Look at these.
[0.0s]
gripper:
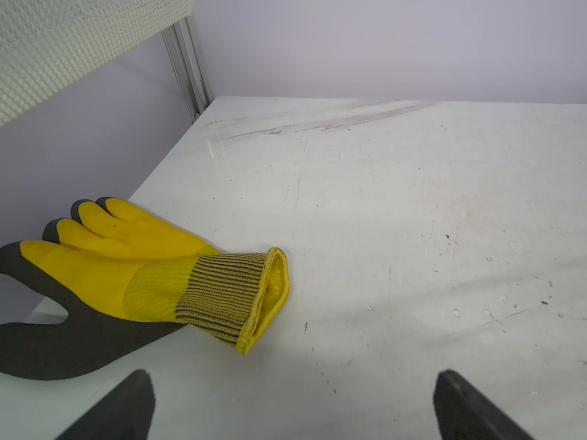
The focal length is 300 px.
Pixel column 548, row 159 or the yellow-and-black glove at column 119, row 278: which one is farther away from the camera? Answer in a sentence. It's pixel column 548, row 159.
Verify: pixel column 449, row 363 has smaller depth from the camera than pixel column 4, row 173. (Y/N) Y
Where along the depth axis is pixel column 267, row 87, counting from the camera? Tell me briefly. 46.6 cm or so.
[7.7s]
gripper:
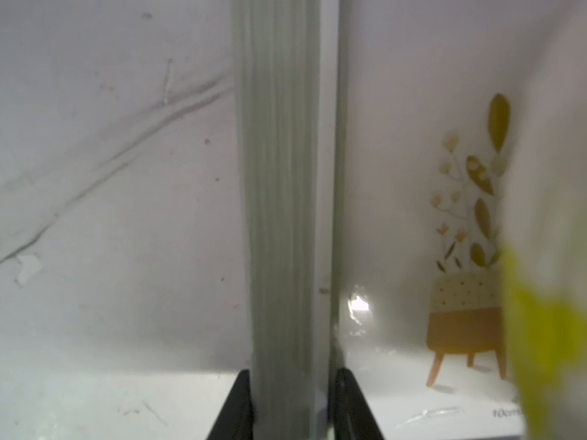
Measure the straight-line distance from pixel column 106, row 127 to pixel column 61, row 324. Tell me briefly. Roughly 5.7 cm.
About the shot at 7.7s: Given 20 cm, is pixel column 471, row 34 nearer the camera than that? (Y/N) Y
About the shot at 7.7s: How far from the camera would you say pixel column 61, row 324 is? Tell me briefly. Close to 9.0 cm.
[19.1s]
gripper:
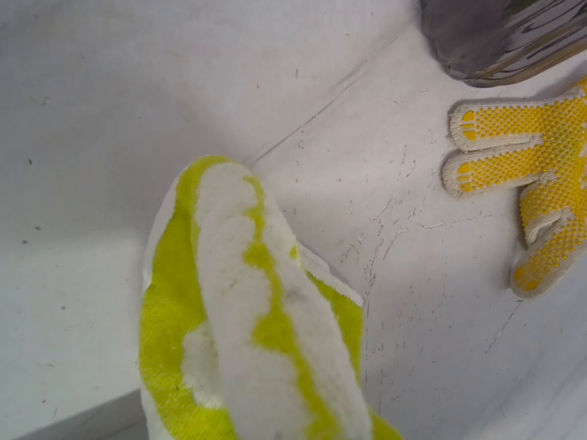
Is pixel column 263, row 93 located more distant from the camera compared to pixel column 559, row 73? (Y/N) N
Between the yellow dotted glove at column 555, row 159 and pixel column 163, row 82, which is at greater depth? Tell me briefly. Probably the yellow dotted glove at column 555, row 159.
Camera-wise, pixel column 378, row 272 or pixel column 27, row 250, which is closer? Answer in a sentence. Pixel column 27, row 250 is nearer the lens.
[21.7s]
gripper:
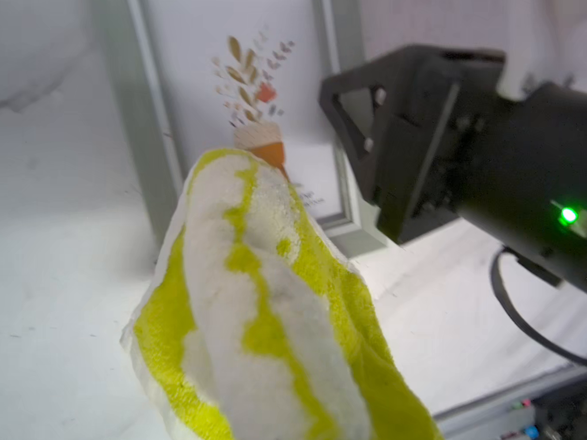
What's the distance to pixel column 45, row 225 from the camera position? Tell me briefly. Estimated at 17.2 cm.
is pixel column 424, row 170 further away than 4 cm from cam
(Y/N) Y
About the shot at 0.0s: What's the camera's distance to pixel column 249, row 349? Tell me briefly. Close to 17.0 cm.
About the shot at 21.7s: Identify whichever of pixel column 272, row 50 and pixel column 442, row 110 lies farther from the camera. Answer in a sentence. Pixel column 272, row 50, it's more distant.
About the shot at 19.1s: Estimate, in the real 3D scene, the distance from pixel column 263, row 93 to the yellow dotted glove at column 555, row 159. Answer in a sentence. It's about 21.8 cm.
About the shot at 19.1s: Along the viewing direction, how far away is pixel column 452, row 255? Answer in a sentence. The camera is 21.0 cm from pixel column 452, row 255.
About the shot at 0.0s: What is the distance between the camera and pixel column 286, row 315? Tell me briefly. About 19.8 cm.
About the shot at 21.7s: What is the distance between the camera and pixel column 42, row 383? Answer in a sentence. It's about 18.4 cm away.
